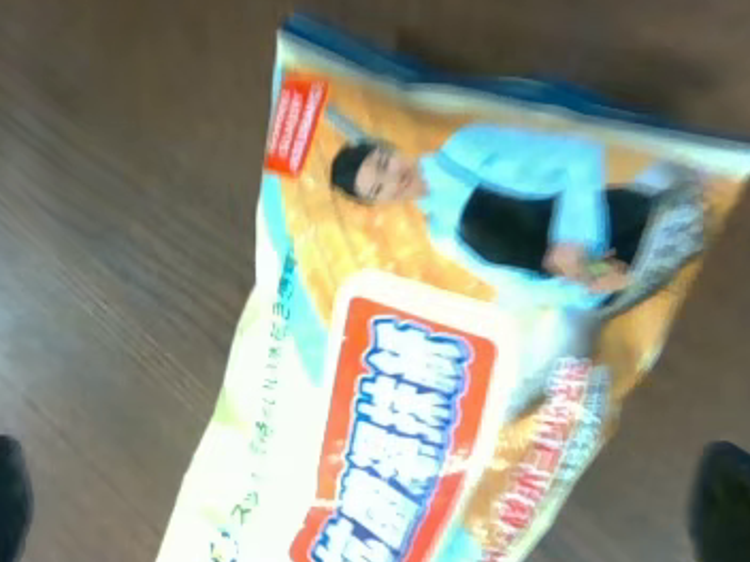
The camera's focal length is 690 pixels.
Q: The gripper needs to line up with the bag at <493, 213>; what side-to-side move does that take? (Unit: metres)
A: 0.03 metres to the right.
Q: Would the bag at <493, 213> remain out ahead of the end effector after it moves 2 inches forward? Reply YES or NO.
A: YES.
